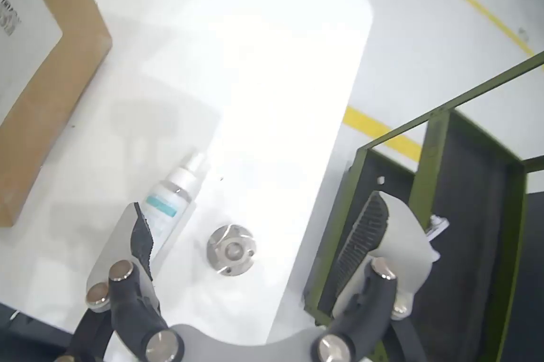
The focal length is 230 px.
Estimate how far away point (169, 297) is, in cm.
24.1
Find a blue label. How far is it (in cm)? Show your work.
Location: (151, 199)
Endpoints: (147, 197), (175, 214)
Apparent size = √((175 - 147)² + (214 - 197)²) = 33 px
Actual size ≈ 3.1 cm
Depth = focal length · actual size / apparent size = 230 · 3.1 / 33 = 21.6 cm
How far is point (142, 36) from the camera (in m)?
0.270
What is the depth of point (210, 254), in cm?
25.2
